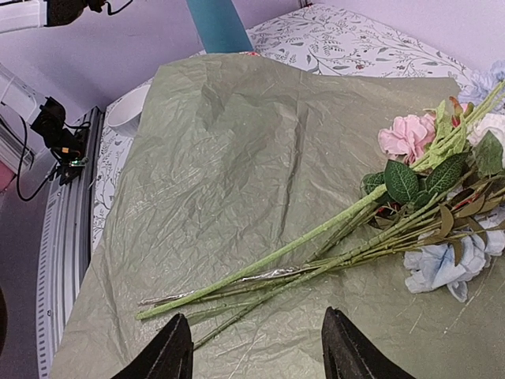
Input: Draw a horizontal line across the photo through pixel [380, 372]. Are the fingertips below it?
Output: no
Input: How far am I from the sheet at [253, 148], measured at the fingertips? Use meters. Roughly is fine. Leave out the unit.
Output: 0.27
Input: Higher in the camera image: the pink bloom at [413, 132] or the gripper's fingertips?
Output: the pink bloom at [413, 132]
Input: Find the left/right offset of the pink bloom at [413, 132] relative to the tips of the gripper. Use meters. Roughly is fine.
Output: 0.15 to the right
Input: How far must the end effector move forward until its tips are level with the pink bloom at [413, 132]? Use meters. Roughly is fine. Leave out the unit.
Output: 0.17
